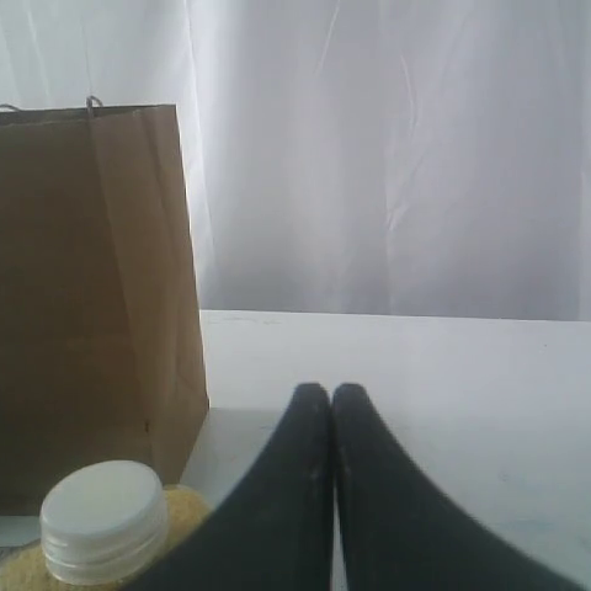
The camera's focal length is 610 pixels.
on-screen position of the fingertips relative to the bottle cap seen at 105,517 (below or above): Above.
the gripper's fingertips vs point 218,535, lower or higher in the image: Higher.
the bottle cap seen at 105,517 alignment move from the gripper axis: Left: 70 mm, down: 71 mm.
